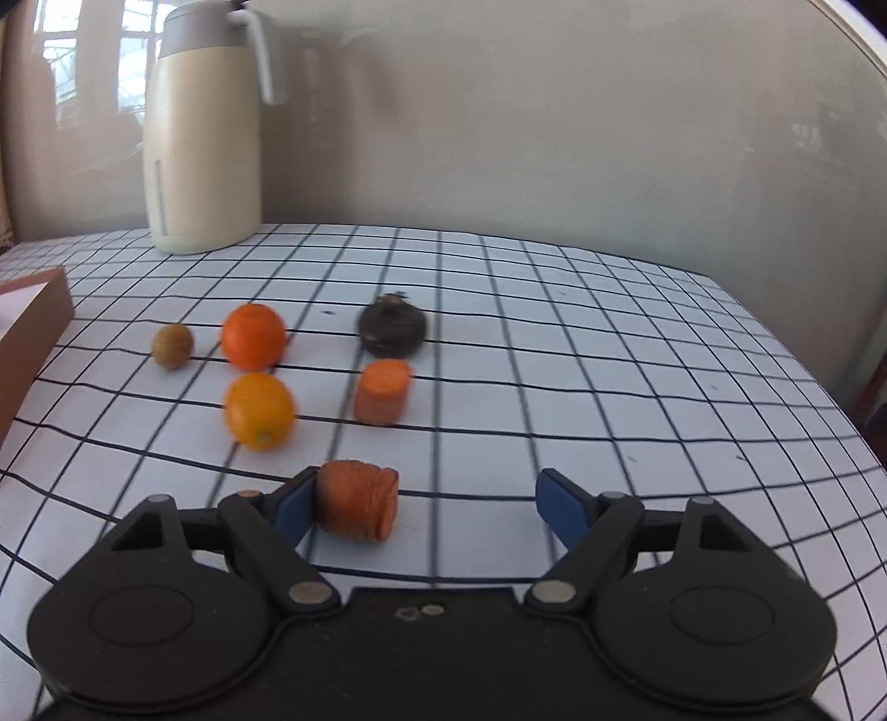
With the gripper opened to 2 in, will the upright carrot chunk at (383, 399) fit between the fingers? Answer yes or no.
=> yes
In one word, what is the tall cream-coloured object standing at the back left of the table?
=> Jug
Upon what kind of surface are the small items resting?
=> They are resting on a white tabletop or cloth patterned with a grid of dark lines.
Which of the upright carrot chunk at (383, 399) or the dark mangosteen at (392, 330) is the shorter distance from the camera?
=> the upright carrot chunk
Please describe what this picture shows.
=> A dark two-fingered gripper is positioned over a white, grid-patterned table bearing several small round fruits and orange carrot-like chunks, with a cream-coloured jug standing behind them.
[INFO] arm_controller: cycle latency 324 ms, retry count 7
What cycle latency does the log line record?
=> 324 ms
